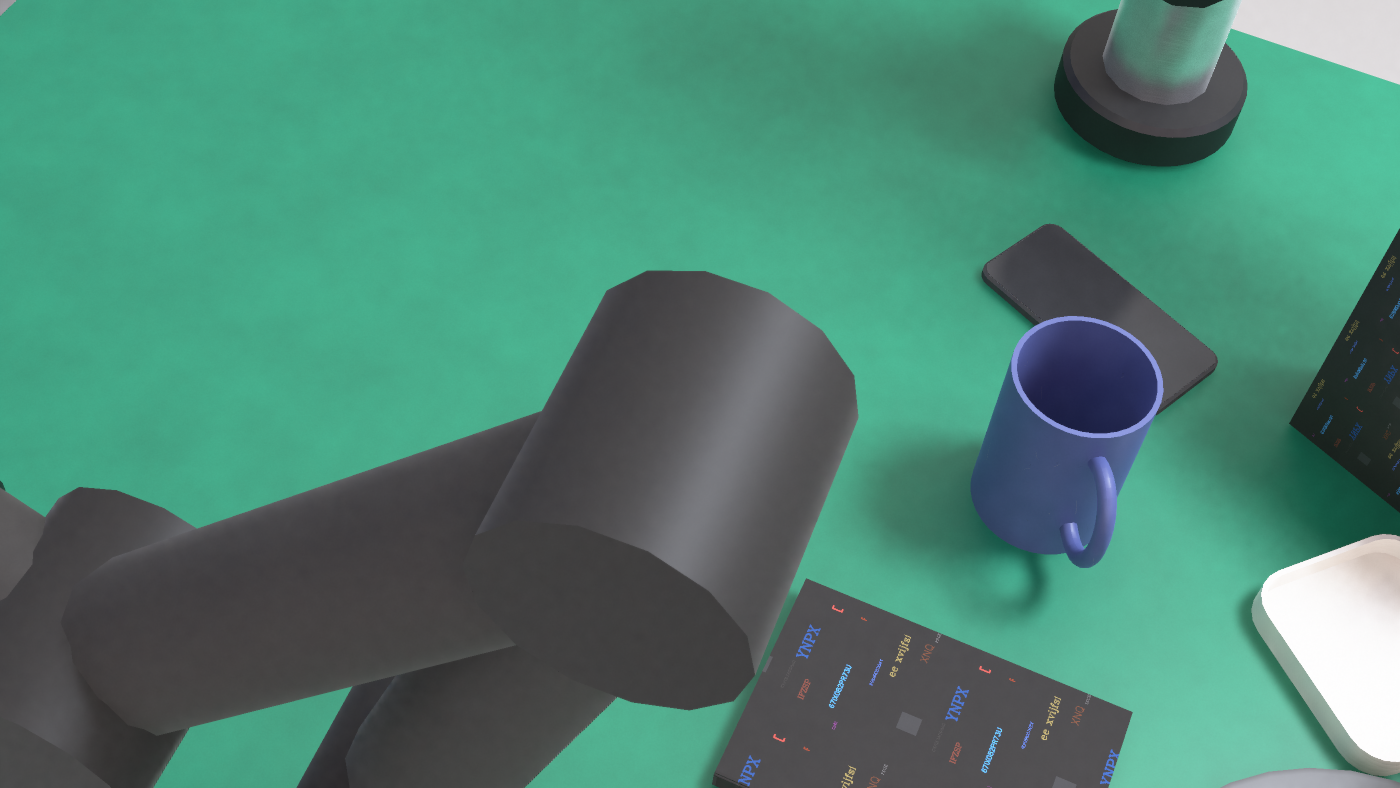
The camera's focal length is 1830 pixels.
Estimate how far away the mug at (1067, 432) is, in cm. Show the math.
Actual span: about 13.5 cm
Edge pixels: (1027, 550), (1106, 322)
Span in pixels = sqrt((1106 - 1027)^2 + (550 - 322)^2) = 241 px
Distance from the camera = focal length * actual span / span in pixels = 1830 * 13.5 / 241 = 102.5 cm
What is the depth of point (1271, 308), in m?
1.144
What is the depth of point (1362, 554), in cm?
103.3
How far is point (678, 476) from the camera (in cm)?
47.9
